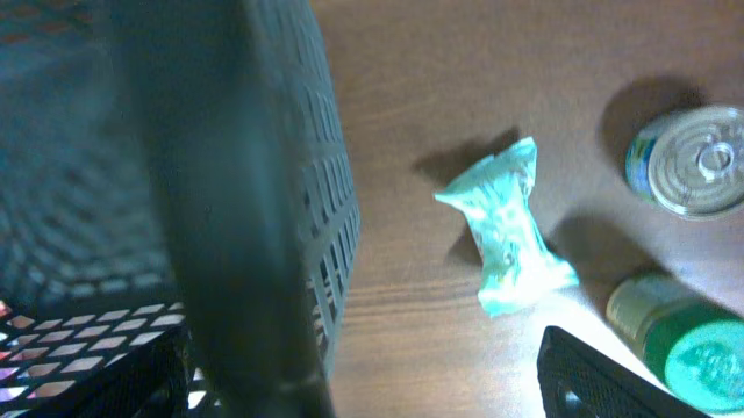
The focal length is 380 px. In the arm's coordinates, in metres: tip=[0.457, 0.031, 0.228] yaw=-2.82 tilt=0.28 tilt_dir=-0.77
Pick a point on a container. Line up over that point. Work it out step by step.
Container: pixel (686, 152)
Where the gripper would land: (406, 200)
Gap right in the image ≈ 0.194 m
Gap up in the image ≈ 0.043 m
Image right, in the arm's axes = (cos(yaw), sin(yaw)) = (cos(-2.82), sin(-2.82)) = (-0.949, -0.316)
Image up, in the arm's axes = (-sin(yaw), cos(yaw)) = (0.316, -0.949)
Move = gap right × image right + gap up × image up = 0.194 × (-0.949, -0.316) + 0.043 × (0.316, -0.949) = (-0.171, -0.102) m
Target = tip + move = (0.457, 0.031) + (-0.171, -0.102) = (0.286, -0.071) m
Length of the move = √((-0.171)² + (-0.102)²) = 0.199 m
Lined up before the move (within 0.02 m)? 0.199 ≥ 0.02, so no
